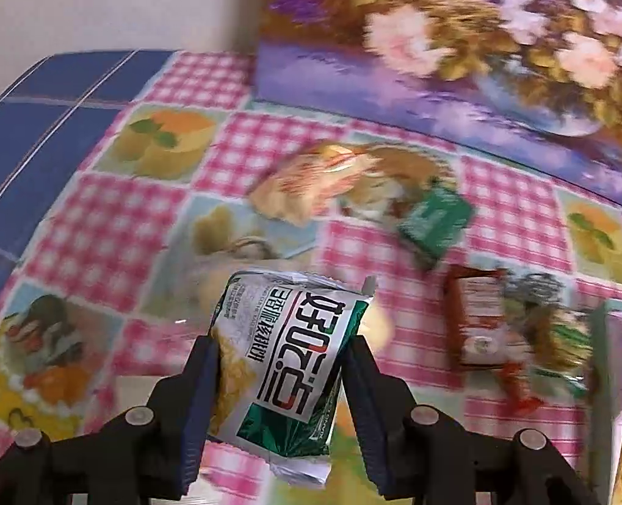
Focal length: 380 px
Prompt: Camera distance of the green packet at column 434, row 219 in cm? Format: JSON
Response: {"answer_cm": 28.6}

Prompt: Camera distance of the green-and-white snack packet at column 288, row 368 in cm? Format: JSON
Response: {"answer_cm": 10.7}

Prompt: Camera distance of the red-and-white packet at column 477, row 325 in cm? Format: JSON
Response: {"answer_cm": 23.9}

Prompt: Camera distance of the orange packet at column 315, row 185 in cm? Format: JSON
Response: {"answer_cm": 28.4}

Prompt: Camera distance of pixel column 471, row 77 in cm? Format: JSON
Response: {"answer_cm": 32.9}

Prompt: Camera distance of pixel column 24, row 272 in cm? Format: JSON
Response: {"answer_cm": 25.7}

Prompt: Quick one: depth of pixel column 271, row 196 in cm? Format: JSON
Response: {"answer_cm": 29.0}

